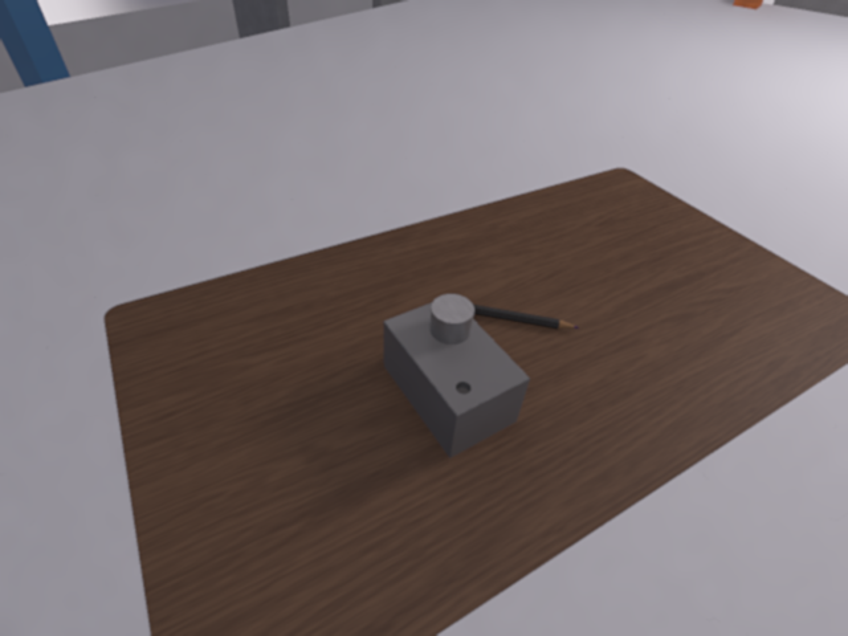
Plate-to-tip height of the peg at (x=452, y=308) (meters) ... 0.016 m
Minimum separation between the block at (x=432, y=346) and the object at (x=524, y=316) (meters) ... 0.026 m
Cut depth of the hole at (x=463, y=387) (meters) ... 0.005 m
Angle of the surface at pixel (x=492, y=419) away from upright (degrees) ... 0 deg
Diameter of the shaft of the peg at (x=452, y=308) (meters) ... 0.023 m
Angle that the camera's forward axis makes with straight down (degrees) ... 46 deg
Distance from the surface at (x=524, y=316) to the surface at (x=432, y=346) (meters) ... 0.094 m
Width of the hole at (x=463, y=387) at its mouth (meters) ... 0.008 m
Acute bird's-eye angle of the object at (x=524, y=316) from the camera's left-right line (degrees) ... 12 deg
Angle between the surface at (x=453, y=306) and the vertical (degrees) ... 90 deg
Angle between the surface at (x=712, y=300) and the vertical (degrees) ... 90 deg
